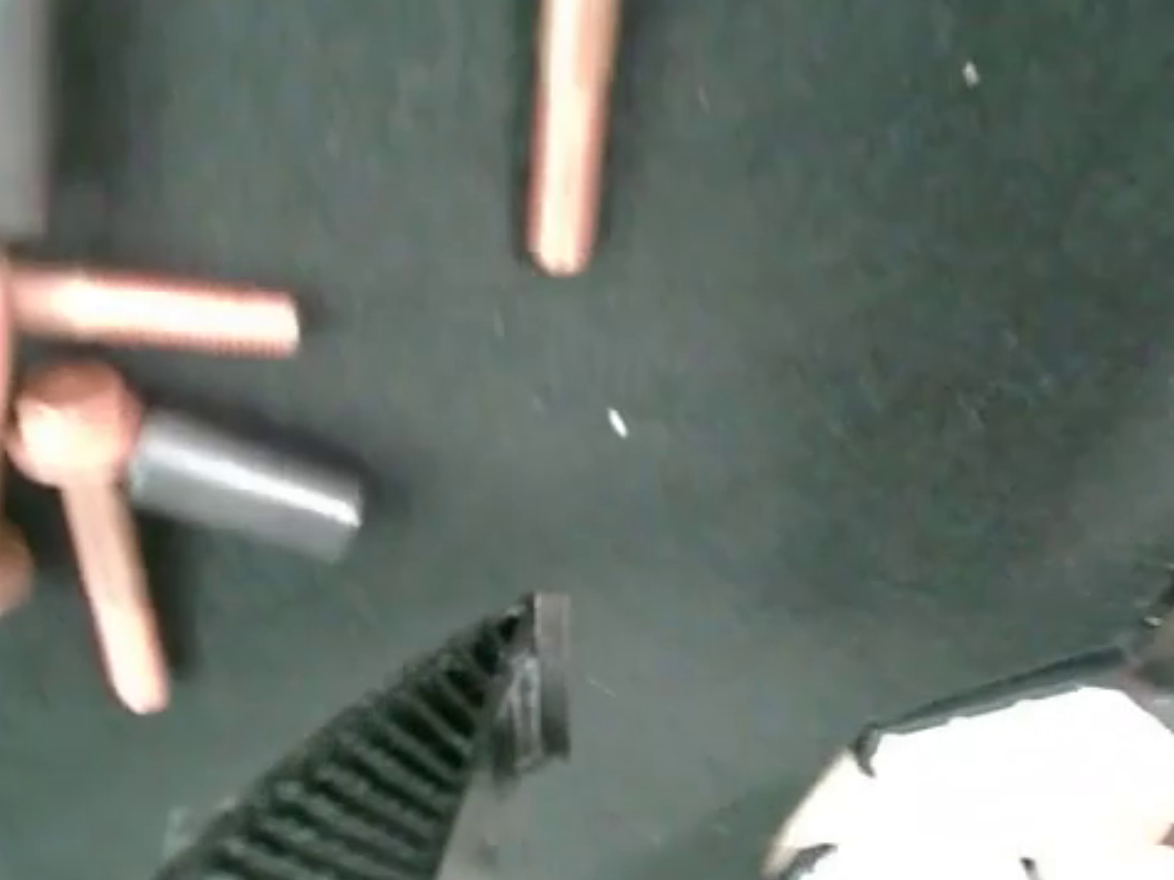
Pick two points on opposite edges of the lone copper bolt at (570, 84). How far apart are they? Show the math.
Actual size ≈ 1.0 cm
Edge pixels: (536, 82), (608, 87)
Apparent size = √((608 - 536)² + (87 - 82)²) = 72 px
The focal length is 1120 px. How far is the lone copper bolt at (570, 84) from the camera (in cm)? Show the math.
Distance from the camera = focal length × actual size / apparent size = 1120 × 1.0 / 72 = 15.6 cm
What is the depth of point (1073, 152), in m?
0.171
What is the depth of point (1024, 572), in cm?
22.2
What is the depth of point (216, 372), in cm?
18.2
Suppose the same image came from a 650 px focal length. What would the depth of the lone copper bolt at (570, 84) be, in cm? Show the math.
Distance from the camera = focal length × actual size / apparent size = 650 × 1.0 / 72 = 9.0 cm
